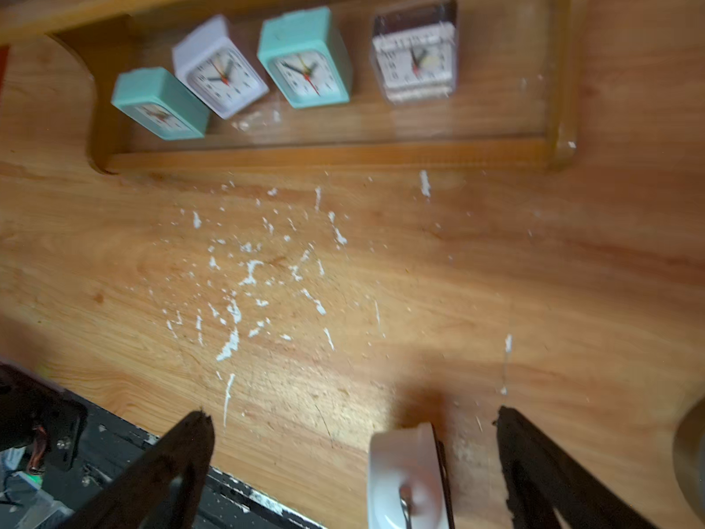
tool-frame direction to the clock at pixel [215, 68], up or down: Up.
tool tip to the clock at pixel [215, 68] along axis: 9.7 inches.
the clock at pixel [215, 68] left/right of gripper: Left.
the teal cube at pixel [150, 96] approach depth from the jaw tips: 9.4 inches.
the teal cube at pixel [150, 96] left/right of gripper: Left.
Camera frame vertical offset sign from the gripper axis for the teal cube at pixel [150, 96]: Up.
